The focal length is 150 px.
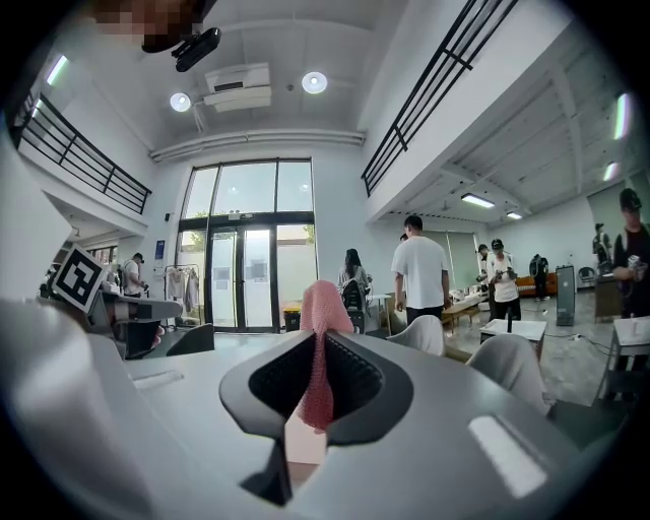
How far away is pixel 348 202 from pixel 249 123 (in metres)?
3.48

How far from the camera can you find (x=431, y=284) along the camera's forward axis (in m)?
1.18

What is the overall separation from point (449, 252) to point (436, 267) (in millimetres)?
3667

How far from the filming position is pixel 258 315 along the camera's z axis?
116.07 inches

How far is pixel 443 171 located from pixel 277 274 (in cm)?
332.4

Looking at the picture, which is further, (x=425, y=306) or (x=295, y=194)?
(x=295, y=194)

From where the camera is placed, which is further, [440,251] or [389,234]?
[389,234]

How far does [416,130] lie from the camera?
1.65m

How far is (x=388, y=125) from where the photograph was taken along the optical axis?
227.7cm

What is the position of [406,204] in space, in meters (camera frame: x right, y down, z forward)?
(1.768, -1.084, 2.949)

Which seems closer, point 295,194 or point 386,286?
point 386,286

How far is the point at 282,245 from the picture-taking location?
129.39 inches

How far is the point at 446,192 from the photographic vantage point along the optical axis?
2353 mm

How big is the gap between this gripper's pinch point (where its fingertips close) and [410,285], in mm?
1419

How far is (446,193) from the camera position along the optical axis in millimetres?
2386

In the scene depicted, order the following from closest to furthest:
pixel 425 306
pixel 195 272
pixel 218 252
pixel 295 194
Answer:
pixel 425 306
pixel 195 272
pixel 218 252
pixel 295 194

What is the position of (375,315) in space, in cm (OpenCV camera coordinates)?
(99.8, 114.5, 276.9)

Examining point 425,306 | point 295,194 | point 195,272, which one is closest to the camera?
point 425,306

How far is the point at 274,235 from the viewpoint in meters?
3.27

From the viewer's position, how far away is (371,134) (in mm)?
2965

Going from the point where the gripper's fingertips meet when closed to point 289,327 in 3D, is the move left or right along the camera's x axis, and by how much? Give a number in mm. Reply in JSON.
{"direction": "left", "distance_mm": 611}

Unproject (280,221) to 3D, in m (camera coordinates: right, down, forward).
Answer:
(-0.941, -0.752, 3.316)

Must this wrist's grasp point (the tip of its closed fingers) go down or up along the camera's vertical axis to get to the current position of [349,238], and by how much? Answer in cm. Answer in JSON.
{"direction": "up", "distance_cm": 42.4}

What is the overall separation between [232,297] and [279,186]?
2.75m

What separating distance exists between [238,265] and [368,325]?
289.8cm

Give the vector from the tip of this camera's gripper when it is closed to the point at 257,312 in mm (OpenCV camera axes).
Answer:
(-1356, 1121, 2848)

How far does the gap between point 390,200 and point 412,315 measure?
185.3cm
